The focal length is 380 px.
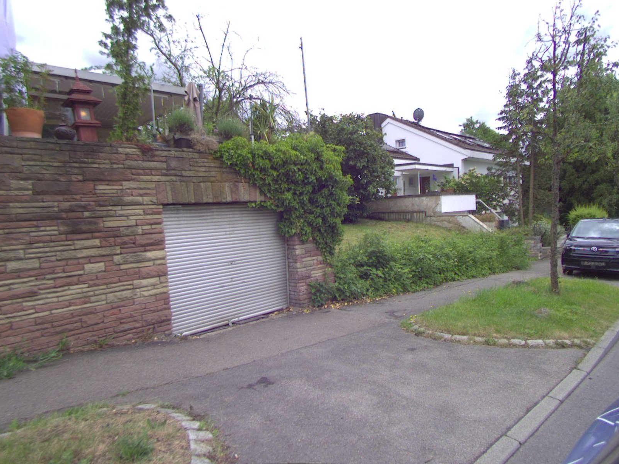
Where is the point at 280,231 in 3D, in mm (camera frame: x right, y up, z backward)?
(-559, 2, -7268)

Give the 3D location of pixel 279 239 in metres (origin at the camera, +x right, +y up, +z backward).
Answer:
(-0.57, -0.15, -7.32)

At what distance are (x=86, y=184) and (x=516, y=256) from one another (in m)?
14.0

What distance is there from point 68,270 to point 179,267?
5.14 feet

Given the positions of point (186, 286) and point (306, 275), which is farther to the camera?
point (306, 275)

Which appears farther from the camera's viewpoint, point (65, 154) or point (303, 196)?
point (303, 196)

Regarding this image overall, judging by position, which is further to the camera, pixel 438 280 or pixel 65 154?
pixel 438 280

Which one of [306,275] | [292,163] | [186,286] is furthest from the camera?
[306,275]

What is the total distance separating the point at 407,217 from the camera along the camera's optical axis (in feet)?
62.4

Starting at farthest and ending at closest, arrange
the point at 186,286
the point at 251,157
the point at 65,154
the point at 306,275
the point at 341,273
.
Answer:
the point at 341,273, the point at 306,275, the point at 251,157, the point at 186,286, the point at 65,154

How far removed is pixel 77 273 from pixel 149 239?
960mm

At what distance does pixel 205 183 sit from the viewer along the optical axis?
234 inches

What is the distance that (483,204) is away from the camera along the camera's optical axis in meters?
24.3

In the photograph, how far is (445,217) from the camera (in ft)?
57.5

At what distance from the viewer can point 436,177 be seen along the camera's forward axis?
85.0 ft

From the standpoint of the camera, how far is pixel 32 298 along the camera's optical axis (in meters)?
4.33

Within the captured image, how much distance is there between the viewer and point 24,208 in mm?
4310

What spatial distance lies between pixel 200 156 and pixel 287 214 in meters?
1.98

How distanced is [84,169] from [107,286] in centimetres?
145

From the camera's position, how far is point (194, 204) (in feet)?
19.8

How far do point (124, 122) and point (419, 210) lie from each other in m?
15.3

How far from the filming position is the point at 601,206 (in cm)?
2697

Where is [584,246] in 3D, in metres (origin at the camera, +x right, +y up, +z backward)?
(8.46, -0.43, -12.01)
